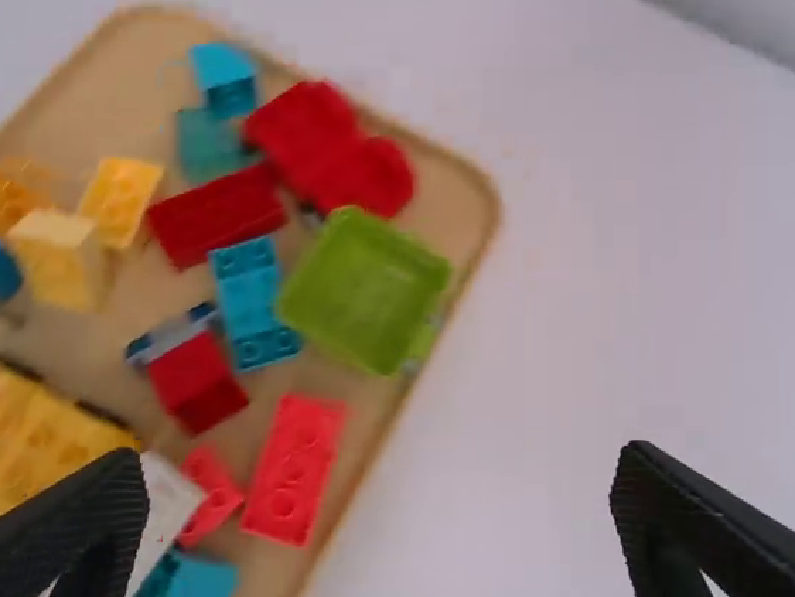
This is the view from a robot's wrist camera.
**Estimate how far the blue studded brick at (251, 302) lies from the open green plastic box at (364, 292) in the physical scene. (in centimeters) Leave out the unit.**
5.7

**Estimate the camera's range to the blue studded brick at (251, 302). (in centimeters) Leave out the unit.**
27.7

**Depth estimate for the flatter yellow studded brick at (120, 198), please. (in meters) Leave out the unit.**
0.292

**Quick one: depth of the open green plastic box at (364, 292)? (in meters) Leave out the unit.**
0.276

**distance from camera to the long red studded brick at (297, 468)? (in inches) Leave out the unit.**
10.2

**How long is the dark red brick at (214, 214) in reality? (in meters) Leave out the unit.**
0.066

